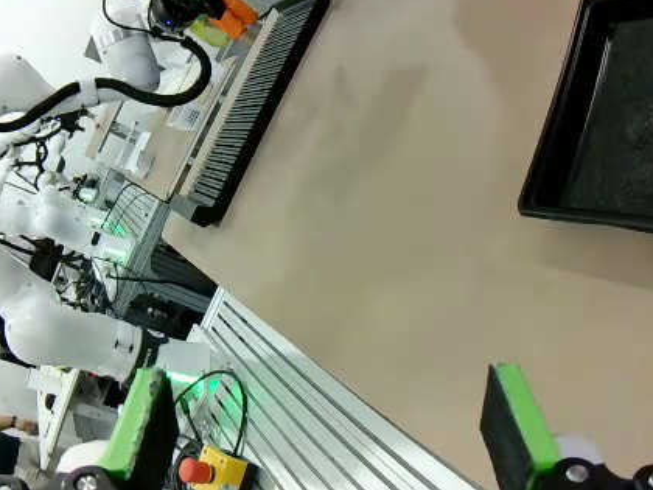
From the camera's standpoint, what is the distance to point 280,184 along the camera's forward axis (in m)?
0.766

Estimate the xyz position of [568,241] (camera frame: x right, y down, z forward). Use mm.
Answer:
(161, -1, 349)

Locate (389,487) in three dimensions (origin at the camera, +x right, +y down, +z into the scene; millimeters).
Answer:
(71, 272, 586)

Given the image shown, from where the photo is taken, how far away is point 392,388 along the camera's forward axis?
17.01 inches

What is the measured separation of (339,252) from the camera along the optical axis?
1.897 ft

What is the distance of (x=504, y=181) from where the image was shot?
1.384 feet

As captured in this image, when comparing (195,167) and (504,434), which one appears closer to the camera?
(504,434)

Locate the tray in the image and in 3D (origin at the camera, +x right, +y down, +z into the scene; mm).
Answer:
[646, 97], at (214, -96, 322)

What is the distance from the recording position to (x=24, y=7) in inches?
174.95

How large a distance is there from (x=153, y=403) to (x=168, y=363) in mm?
919

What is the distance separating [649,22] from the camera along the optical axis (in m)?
0.338

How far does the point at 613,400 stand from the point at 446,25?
1.464 feet

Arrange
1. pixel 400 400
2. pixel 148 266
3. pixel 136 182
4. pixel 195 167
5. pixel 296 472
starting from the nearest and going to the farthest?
pixel 400 400 < pixel 296 472 < pixel 195 167 < pixel 148 266 < pixel 136 182

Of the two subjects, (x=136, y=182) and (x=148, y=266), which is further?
(x=136, y=182)

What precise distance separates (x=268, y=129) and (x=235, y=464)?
0.530 m

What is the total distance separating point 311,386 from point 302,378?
2.7 cm

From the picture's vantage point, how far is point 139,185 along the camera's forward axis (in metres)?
2.246

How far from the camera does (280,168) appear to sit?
78.6cm
